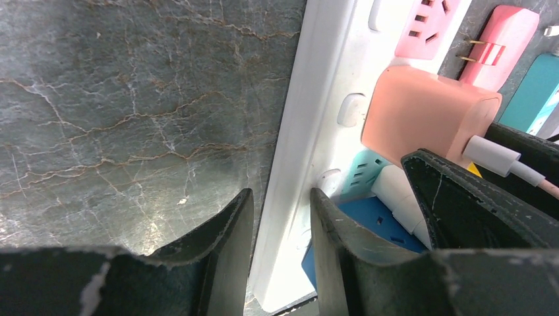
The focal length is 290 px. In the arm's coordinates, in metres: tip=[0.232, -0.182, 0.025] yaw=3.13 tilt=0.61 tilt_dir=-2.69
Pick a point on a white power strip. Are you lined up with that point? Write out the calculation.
White power strip: pixel (352, 29)
Where the gripper would land if it went straight down: (276, 190)
Gap right in the picture ≈ 0.027 m
Gap up in the picture ≈ 0.079 m
Picture right, in the arm's axes = (cos(yaw), sin(yaw)) = (cos(3.13), sin(3.13)) = (-1.000, 0.012)
Picture up, in the arm's axes = (-sin(yaw), cos(yaw)) = (-0.012, -1.000)
Move = gap right × picture right + gap up × picture up = 0.027 × (-1.000, 0.012) + 0.079 × (-0.012, -1.000) = (-0.028, -0.079) m
Target = tip + move = (0.232, -0.182) + (-0.028, -0.079) = (0.204, -0.261) m
Length of the move = √((-0.028)² + (-0.079)²) = 0.084 m
Lined up (within 0.02 m)? 0.084 ≥ 0.02, so no
